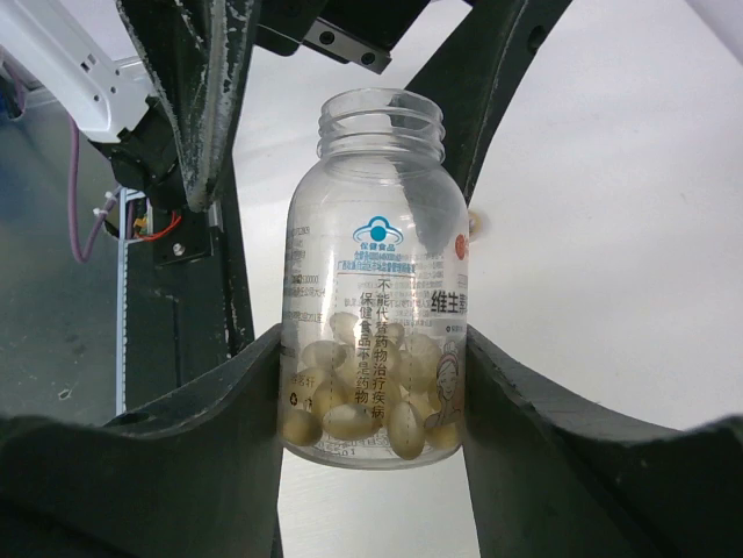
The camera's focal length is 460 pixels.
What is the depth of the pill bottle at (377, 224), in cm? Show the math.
Physical span ≈ 9.1 cm
Endpoints: (369, 467), (382, 90)
Apparent span = √((382 - 369)² + (467 - 90)²) = 377 px
Distance = focal length × physical span / apparent span = 460 × 9.1 / 377 = 11.1 cm
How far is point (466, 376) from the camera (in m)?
0.122
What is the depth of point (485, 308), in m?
0.495
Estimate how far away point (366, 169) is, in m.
0.112
